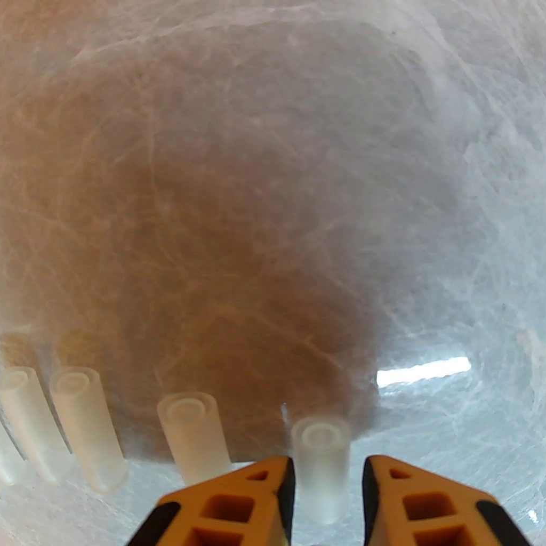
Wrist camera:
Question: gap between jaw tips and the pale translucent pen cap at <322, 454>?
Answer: 0.6 cm

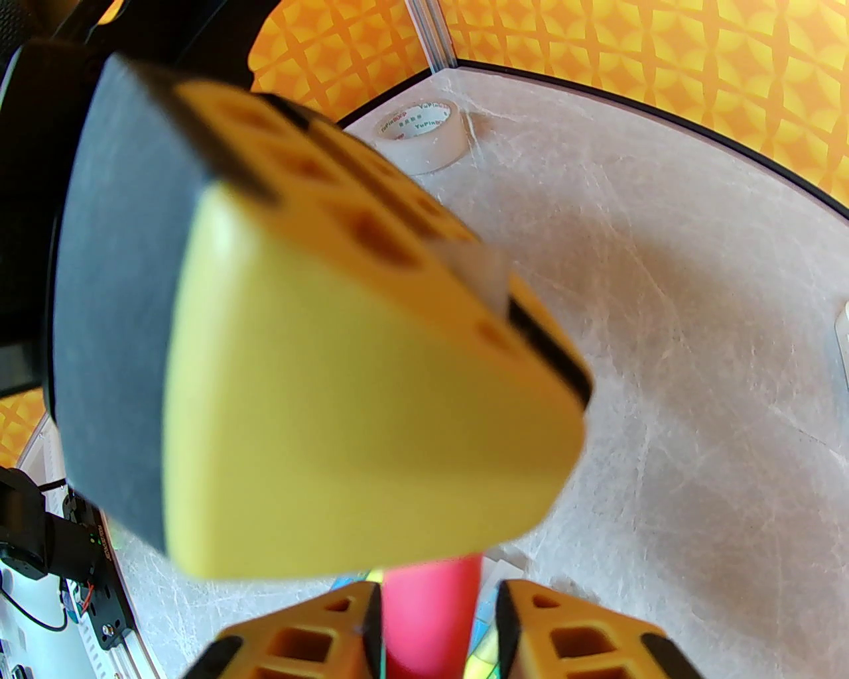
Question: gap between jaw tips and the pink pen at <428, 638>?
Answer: 1.6 cm

